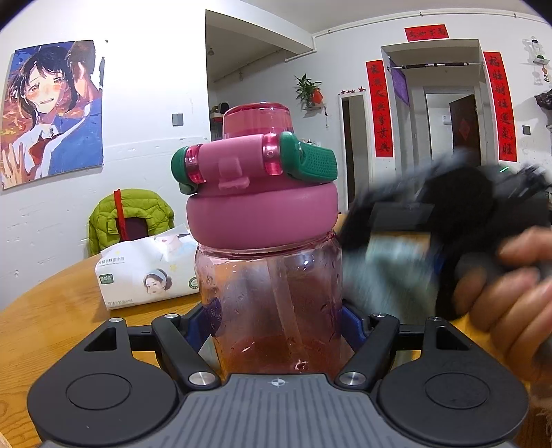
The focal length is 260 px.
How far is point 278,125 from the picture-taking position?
0.099 meters

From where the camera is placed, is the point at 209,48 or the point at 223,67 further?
the point at 223,67

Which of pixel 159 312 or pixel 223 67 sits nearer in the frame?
pixel 159 312

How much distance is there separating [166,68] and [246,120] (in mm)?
1849

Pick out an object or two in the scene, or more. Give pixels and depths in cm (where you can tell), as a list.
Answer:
- pink lid (262,214): 9.1 cm
- round wooden table (41,316)
- pink see-through water bottle (272,296)
- white tissue pack (145,272): 30.5 cm
- green jacket (128,213): 119.7 cm

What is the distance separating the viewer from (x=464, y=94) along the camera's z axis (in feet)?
8.104

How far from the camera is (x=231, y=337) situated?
10.9 cm

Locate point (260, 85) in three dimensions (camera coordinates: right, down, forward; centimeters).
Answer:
(-27.8, -218.1, 308.5)

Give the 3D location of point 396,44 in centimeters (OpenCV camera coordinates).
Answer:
(121.1, -205.6, 186.7)

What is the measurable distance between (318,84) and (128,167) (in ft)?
7.675

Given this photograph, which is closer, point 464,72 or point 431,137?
point 464,72

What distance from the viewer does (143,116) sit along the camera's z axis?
130.6 centimetres

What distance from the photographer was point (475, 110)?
2.598 meters

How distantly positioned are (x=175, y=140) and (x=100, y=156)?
0.529m

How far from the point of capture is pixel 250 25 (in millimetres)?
1786

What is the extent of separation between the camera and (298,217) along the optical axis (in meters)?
0.095

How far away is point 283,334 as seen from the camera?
10.6cm

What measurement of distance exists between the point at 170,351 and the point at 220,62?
393.8 centimetres
